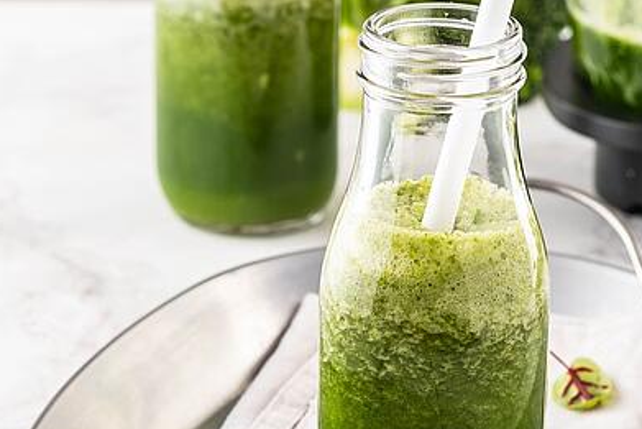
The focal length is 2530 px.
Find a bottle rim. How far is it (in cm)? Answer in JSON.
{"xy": [439, 58], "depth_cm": 72.2}
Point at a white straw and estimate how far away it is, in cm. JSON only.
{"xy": [470, 119], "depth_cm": 72.2}
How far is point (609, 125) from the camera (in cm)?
101.2
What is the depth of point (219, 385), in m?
0.881
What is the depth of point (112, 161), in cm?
112.7
